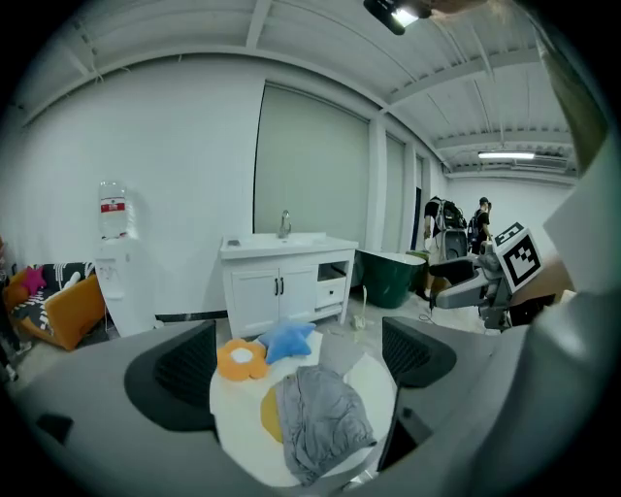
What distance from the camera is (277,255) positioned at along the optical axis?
0.868 metres

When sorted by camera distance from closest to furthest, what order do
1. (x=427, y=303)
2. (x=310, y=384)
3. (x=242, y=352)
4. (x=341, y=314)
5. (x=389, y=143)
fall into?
1. (x=310, y=384)
2. (x=242, y=352)
3. (x=341, y=314)
4. (x=427, y=303)
5. (x=389, y=143)

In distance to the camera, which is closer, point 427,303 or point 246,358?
point 246,358

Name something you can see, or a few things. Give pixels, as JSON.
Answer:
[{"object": "shorts", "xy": [320, 427]}]

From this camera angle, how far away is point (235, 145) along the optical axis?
1.011 meters

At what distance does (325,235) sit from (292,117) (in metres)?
1.337

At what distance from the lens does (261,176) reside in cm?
126.6

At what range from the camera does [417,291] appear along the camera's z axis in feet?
6.073

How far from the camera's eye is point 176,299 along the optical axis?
39.74 inches

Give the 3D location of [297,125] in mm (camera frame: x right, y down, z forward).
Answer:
(-109, -1331, 1287)

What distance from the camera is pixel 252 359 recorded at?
631mm

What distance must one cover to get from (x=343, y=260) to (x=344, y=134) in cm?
162.3

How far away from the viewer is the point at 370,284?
1557mm

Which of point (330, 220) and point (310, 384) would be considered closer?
point (310, 384)

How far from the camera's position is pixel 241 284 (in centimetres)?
80.8

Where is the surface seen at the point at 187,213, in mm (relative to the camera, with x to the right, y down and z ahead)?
(-954, -295, 958)

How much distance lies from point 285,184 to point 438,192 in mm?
3836

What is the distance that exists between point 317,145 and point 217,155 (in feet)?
3.440
